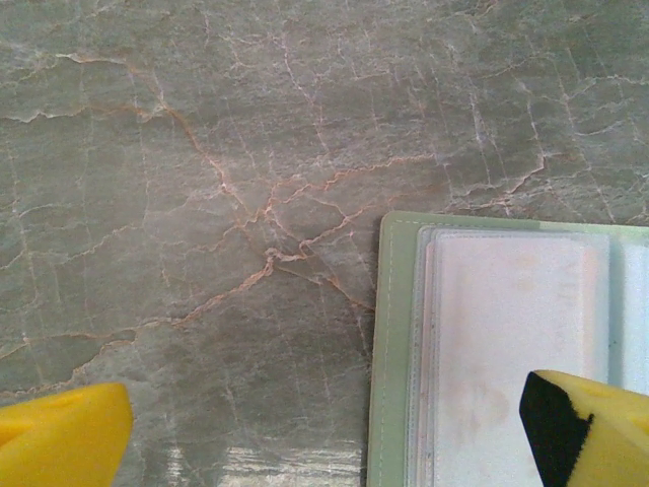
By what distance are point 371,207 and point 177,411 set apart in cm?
9.9

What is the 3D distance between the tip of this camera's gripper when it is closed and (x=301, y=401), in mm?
52

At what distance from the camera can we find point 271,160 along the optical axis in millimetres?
142

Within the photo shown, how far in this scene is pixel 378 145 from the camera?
14.4 cm

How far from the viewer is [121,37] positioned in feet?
0.464

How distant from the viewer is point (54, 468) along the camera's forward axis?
0.229 feet

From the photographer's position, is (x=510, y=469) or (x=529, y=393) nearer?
(x=529, y=393)

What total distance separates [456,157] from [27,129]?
6.04 inches

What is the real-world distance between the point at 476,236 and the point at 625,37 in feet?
0.318

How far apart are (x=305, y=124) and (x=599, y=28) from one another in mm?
117

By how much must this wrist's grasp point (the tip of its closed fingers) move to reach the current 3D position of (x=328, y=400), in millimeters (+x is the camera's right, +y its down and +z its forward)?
(2, 20, 47)

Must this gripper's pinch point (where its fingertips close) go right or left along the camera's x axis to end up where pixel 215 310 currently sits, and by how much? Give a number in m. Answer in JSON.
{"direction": "left", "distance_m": 0.038}

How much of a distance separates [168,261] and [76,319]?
3.8 cm

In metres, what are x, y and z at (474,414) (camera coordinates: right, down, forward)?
(0.055, 0.061, 0.142)

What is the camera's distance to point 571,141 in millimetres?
148

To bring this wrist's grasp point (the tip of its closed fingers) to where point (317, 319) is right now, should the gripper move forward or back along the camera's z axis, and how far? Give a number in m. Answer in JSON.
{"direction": "forward", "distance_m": 0.048}

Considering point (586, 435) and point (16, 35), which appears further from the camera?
point (16, 35)

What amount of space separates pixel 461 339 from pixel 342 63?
0.357ft

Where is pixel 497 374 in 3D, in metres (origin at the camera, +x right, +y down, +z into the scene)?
(0.064, 0.047, 0.142)

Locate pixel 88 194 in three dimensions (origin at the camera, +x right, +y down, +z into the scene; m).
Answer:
(-0.081, -0.018, 0.139)

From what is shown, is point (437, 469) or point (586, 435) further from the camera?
point (437, 469)

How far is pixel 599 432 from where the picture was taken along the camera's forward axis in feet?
0.225

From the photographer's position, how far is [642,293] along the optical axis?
142 mm

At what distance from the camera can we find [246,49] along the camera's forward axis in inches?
5.65

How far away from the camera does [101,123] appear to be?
140mm
